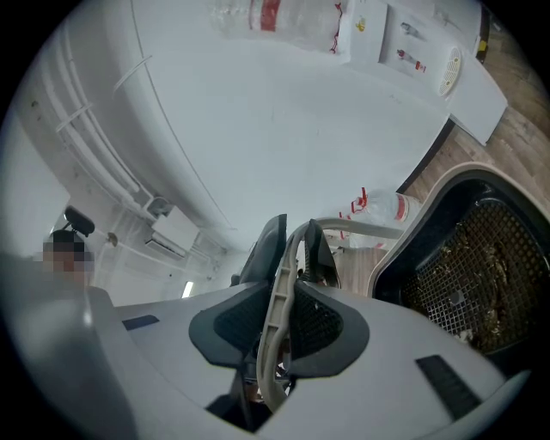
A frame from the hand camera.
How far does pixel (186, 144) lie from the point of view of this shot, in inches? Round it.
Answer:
40 inches.
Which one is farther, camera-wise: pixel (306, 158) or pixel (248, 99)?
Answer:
Pixel (306, 158).
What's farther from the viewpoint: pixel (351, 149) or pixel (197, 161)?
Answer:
Pixel (197, 161).
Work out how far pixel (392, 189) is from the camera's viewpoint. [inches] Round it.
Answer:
35 inches.
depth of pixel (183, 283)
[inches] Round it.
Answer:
98 inches.
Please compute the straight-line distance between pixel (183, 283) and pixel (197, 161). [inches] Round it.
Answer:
114 inches.
